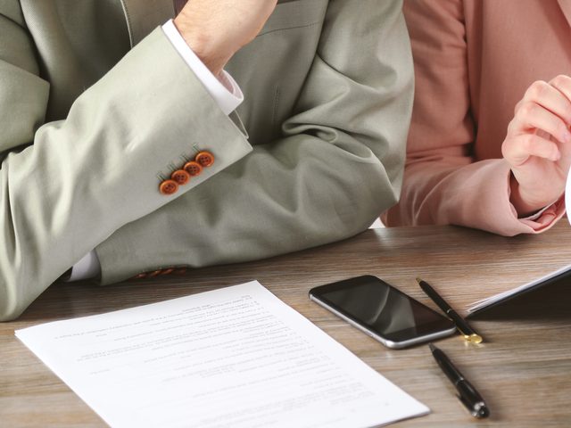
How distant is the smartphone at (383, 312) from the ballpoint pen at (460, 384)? approx. 7 in
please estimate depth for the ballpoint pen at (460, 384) approx. 40 in
